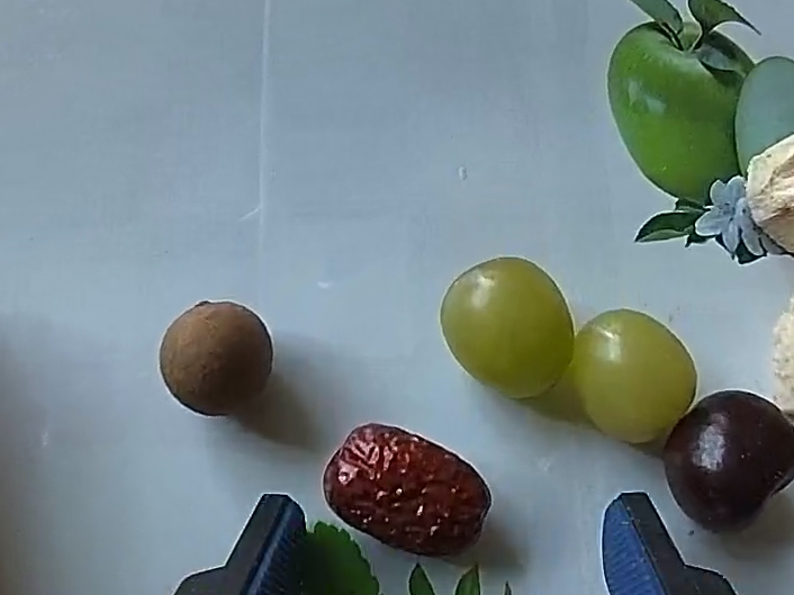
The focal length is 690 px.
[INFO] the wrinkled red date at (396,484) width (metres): 0.020
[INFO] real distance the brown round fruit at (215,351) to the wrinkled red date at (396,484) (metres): 0.039
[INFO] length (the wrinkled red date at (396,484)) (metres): 0.029
